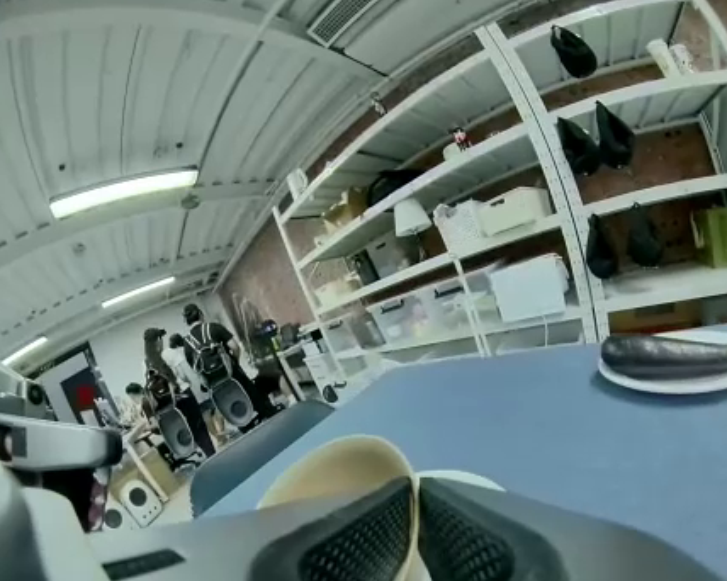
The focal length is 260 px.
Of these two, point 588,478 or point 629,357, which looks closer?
point 588,478

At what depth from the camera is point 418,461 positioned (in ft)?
0.692

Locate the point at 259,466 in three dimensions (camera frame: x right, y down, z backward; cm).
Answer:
(-18.7, 27.7, -35.9)

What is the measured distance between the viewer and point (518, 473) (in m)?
0.140

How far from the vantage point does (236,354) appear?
8.015 feet

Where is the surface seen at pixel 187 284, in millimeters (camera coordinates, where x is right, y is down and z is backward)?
(-3346, -227, -4671)

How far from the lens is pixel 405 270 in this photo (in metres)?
1.521

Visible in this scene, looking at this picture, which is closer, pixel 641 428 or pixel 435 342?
pixel 641 428

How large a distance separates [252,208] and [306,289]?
2.176m

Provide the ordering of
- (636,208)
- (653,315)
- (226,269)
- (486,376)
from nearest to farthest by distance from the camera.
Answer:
(486,376), (636,208), (653,315), (226,269)

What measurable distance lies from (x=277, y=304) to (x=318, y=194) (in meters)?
2.366

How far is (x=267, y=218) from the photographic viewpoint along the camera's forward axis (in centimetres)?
349.8

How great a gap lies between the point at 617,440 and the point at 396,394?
320 millimetres

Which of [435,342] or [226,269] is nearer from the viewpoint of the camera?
[435,342]

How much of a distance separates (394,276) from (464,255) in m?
0.487

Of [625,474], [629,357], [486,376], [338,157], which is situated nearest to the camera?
[625,474]

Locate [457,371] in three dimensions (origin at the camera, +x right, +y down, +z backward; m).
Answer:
(0.152, 0.130, -0.382)

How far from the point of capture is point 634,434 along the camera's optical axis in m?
0.106

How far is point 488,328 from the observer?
3.741ft

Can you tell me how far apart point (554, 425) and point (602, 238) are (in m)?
0.994

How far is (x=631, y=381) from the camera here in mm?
142

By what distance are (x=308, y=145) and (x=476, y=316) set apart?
236.8cm

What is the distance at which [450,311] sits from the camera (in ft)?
4.205
